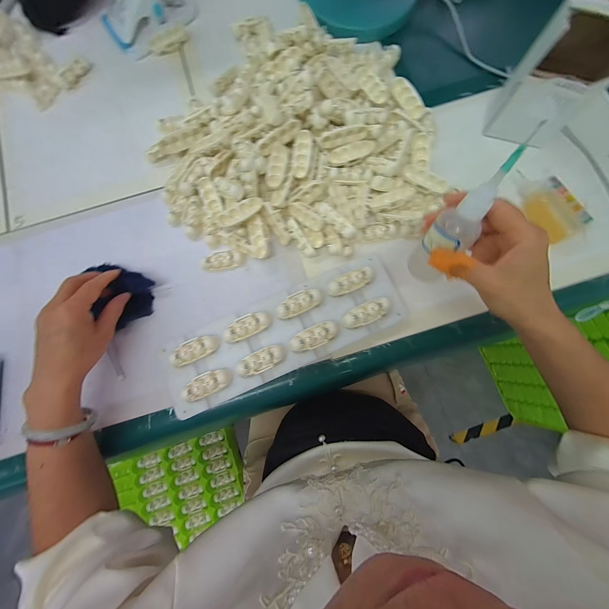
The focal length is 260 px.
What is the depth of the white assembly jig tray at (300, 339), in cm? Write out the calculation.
Endpoints: (170, 389), (394, 286)
True size ≈ 32.0 cm
Apparent size = √((394 - 170)² + (389 - 286)²) = 247 px
Distance from the camera = focal length · true size / apparent size = 260 · 32.0 / 247 = 33.7 cm
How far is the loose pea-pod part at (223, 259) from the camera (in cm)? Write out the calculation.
Endpoints: (202, 265), (245, 258)
True size ≈ 6.2 cm
Apparent size = √((245 - 202)² + (265 - 258)²) = 44 px
Distance from the camera = focal length · true size / apparent size = 260 · 6.2 / 44 = 36.6 cm
